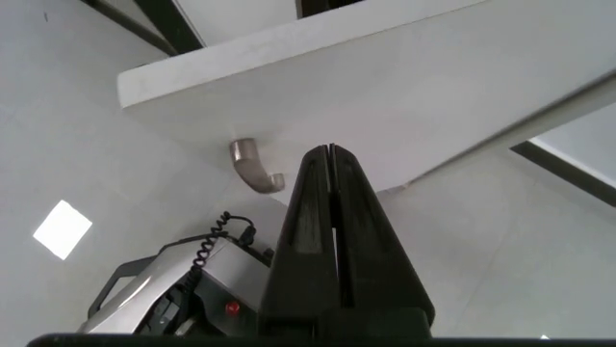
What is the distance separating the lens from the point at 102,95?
3.509 feet

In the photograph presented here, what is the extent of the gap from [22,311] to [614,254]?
1.784 m

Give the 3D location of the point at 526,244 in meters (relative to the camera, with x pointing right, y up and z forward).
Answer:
(0.629, -0.206, 0.892)

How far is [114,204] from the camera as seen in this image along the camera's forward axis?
3.332 feet

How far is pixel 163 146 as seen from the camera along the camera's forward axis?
1021 millimetres

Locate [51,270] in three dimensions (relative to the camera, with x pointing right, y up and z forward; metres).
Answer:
(-0.830, -0.320, 1.018)

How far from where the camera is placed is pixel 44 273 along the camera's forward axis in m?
1.020

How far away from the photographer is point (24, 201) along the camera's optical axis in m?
1.058

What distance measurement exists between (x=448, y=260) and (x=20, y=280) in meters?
1.355

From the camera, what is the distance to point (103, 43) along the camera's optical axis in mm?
1091

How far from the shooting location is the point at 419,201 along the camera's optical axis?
3.080 feet

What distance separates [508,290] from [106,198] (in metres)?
1.255

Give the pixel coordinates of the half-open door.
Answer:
(385, 87)

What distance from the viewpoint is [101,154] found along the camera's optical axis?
41.05 inches

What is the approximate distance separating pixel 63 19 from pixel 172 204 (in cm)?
80.2
